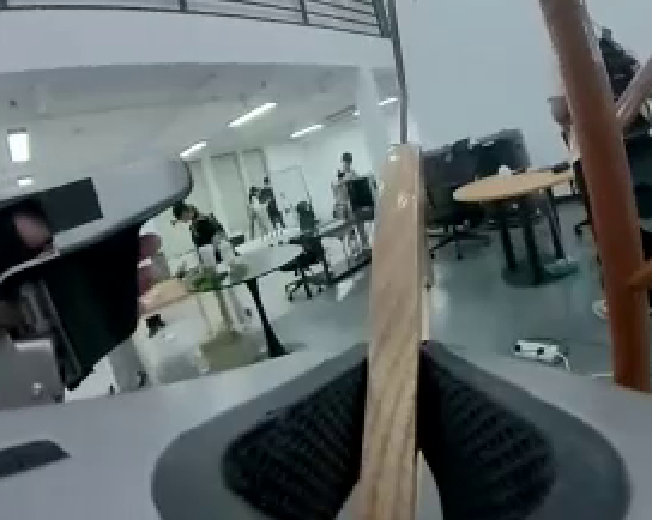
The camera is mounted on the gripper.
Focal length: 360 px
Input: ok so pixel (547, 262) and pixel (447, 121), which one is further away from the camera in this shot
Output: Pixel (447, 121).
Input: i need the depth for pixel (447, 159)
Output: 13.6 ft.
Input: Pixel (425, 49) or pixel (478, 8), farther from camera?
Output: Pixel (425, 49).
